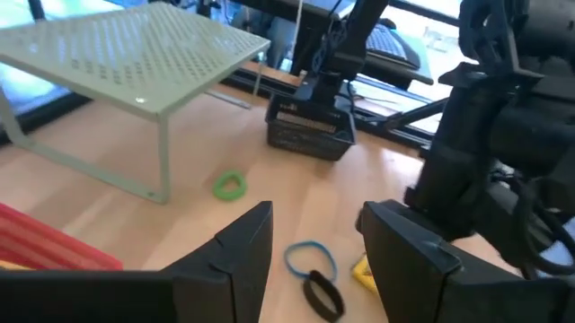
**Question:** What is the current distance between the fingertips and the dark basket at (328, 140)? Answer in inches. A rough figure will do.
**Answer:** around 15 inches

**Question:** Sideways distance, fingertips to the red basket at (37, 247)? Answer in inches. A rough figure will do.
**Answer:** left by 9 inches

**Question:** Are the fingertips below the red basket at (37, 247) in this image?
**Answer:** no

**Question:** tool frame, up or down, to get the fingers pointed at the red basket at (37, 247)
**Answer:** down

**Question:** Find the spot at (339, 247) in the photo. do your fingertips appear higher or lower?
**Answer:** higher

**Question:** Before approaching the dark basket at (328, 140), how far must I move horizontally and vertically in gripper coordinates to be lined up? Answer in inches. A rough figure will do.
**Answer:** right by 2 inches / down by 3 inches

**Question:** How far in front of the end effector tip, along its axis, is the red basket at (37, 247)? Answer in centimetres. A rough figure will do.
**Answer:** around 10 centimetres

